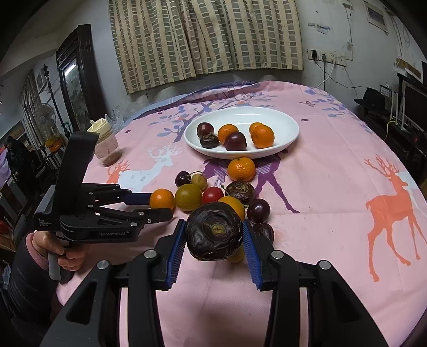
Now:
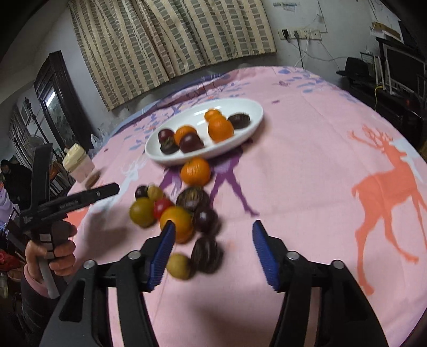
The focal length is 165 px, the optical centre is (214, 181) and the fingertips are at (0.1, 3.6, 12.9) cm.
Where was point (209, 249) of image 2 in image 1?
[268, 235]
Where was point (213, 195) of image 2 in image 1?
[258, 191]
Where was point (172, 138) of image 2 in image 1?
[213, 133]
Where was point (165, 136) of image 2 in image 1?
[205, 129]
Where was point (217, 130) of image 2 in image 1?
[261, 135]
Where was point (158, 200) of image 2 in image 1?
[205, 188]
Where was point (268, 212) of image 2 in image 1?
[305, 212]
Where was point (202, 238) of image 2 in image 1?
[256, 226]
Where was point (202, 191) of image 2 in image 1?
[251, 186]
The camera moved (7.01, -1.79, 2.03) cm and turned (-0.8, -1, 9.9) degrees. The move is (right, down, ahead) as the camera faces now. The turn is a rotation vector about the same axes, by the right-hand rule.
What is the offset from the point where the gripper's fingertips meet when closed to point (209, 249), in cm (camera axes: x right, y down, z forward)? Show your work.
Same point in image 1: (268, 235)
Lens distortion: too large to triangulate
Depth by eye ≈ 13.5 cm
Right of the camera ≈ -0.5 cm
Down from the camera ≈ 5.9 cm
From the fingertips = (right, down, depth) - fingertips = (-0.5, 5.9, 13.5) - (0.1, 3.6, 12.9) = (-0.6, 2.3, 0.6) cm
Between the fingers? no
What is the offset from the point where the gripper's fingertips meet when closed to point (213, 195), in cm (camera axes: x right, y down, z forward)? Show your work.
Same point in image 1: (258, 191)
Lens distortion: small
Corrected for the turn = (258, 191) rotated by (0.8, 1, -9.9) degrees = (262, 181)
Shift in x = 262 - 213 = 49 px
Pixels from centre = 262 - 214 = 48 px
Depth = (focal length · move right - pixels from centre · move ahead) / shift = (165 · 7.01 - 48 · 2.03) / 49 = (1156.65 - 97.44) / 49 = 1059.21 / 49 = 21.6 cm
Right of the camera = (x - centre x) · depth / focal length = (213 - 214) · 21.6 / 165 = -0.1 cm
Down from the camera = (y - centre y) · depth / focal length = (195 - 181) · 21.6 / 165 = 1.8 cm
From the fingertips = (right, down, depth) - fingertips = (-0.1, 1.8, 21.6) - (0.1, 3.6, 12.9) = (-0.2, -1.8, 8.7) cm
Between the fingers? no
